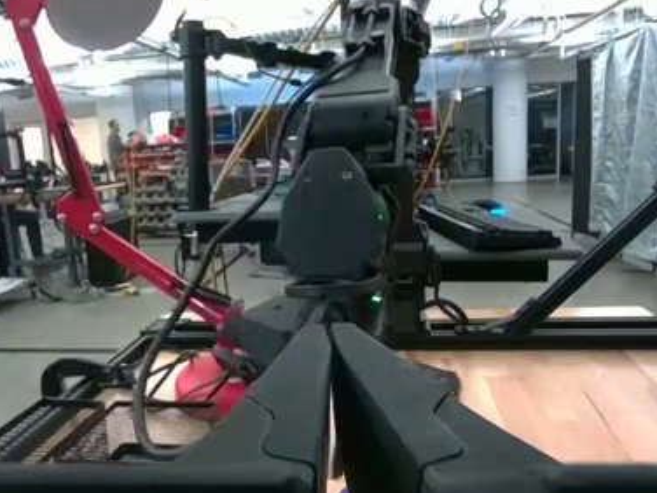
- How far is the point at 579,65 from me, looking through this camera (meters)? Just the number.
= 4.216
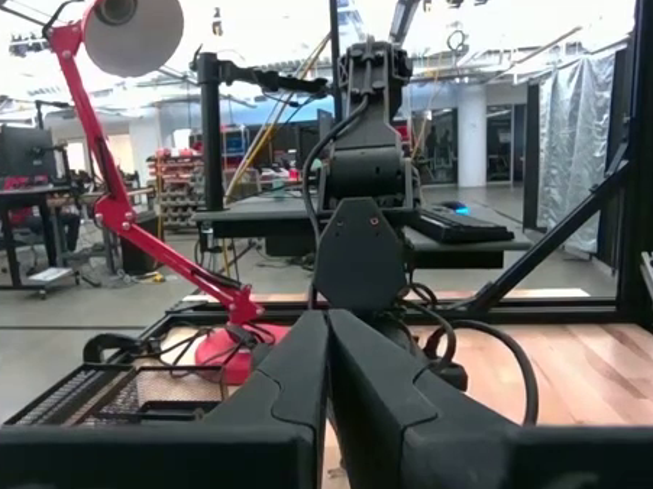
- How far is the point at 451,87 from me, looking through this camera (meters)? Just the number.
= 4.291
